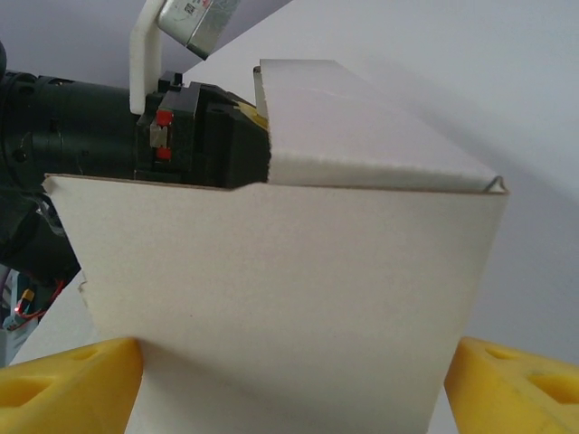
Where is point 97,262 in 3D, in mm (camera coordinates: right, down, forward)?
(-44, 10, 80)

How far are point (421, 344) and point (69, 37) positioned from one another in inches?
26.40

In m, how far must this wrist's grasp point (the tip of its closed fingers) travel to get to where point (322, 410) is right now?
0.018

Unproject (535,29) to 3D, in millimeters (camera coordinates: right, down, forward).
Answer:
(246, -189, 352)

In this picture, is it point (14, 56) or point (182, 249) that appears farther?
point (14, 56)

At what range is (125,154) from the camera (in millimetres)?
161

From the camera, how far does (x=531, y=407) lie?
6.1cm

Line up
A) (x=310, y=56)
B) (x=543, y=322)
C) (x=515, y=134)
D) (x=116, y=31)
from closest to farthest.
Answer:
(x=543, y=322)
(x=515, y=134)
(x=310, y=56)
(x=116, y=31)

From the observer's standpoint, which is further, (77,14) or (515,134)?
(77,14)

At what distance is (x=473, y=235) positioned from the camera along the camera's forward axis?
6.9 centimetres

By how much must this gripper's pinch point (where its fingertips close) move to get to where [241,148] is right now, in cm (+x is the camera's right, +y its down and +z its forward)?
(-2.5, -6.8, 7.4)

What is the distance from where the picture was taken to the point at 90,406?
7.1 cm

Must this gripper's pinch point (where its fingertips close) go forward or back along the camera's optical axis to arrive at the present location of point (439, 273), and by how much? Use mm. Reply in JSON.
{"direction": "back", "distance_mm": 20}

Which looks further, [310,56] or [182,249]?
[310,56]

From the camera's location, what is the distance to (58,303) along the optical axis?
0.378m

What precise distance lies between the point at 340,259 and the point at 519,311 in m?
0.214

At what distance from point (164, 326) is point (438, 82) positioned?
1.210 ft

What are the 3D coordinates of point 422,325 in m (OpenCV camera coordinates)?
(0.030, 0.025, 0.079)

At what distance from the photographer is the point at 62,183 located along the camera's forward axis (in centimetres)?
7.2

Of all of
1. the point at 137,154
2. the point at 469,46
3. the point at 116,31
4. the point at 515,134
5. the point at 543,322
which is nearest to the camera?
the point at 137,154

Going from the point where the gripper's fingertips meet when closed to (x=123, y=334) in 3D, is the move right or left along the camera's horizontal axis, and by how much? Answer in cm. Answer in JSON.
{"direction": "left", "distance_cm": 4.3}

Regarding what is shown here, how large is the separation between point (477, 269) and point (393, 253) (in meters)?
0.018

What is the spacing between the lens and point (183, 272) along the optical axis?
79 millimetres

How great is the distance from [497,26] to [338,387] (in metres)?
0.430

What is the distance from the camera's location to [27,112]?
15.5cm

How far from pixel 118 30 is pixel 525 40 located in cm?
57.1

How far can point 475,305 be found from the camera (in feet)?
0.786
